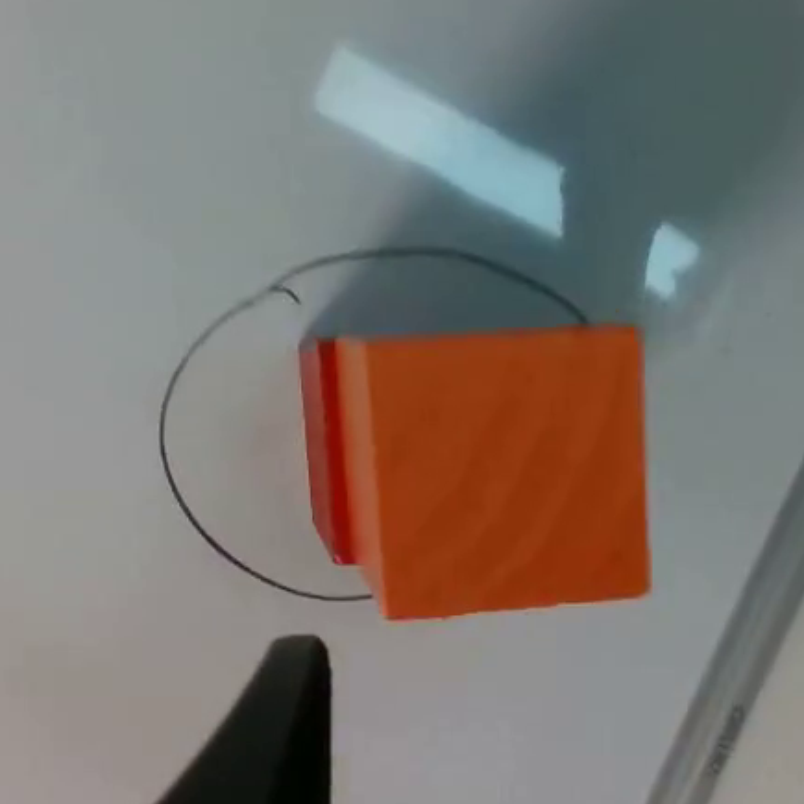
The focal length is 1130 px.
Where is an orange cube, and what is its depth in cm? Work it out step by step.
Pixel: (479, 459)
Opposite edges: (470, 335), (485, 610)
Span in pixels = √((485 − 470)² + (610 − 335)²) = 275 px
Physical span ≈ 4.9 cm
Depth = focal length × physical span ÷ span in pixels = 1130 × 4.9 ÷ 275 = 20.1 cm
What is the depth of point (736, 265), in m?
0.307
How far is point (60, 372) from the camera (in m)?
0.287
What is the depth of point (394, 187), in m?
0.291
